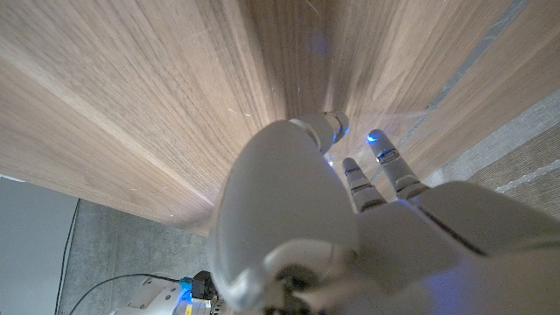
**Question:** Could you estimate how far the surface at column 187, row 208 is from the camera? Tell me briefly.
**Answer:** Maybe 32.3 cm.

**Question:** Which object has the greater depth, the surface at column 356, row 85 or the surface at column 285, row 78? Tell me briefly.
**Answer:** The surface at column 356, row 85, I'd say.

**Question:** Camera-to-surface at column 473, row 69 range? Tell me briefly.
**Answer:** About 21.7 cm.

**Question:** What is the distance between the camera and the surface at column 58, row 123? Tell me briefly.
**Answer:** Approximately 13.9 cm.

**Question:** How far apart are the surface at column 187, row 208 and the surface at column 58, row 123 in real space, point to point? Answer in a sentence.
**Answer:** It's about 20.6 cm.

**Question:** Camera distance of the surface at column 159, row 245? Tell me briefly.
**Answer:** Somewhere near 105.0 cm.

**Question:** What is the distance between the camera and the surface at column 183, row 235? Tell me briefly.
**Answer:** Roughly 107.0 cm.

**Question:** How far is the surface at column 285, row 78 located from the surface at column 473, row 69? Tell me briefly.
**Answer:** 22.3 cm or so.

